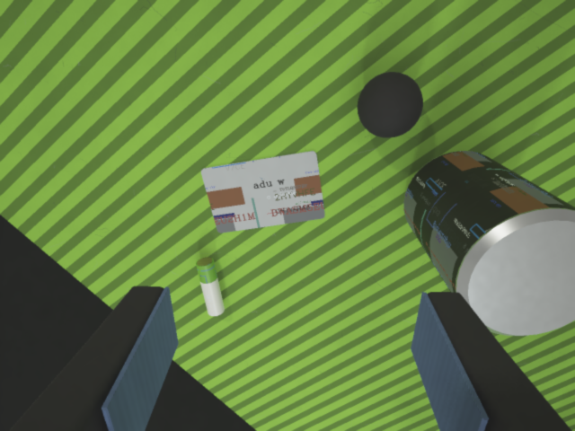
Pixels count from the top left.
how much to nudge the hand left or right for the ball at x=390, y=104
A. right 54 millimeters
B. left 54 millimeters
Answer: A.
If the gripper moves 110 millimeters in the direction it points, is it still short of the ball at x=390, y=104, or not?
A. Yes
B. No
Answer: A.
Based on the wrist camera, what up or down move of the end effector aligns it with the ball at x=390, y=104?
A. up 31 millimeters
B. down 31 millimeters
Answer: A.
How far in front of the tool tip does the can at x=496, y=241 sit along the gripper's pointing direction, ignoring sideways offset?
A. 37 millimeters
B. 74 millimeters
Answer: B.
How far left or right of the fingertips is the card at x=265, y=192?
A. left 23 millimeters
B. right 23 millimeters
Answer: A.
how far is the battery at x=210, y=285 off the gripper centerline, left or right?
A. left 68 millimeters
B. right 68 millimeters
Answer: A.
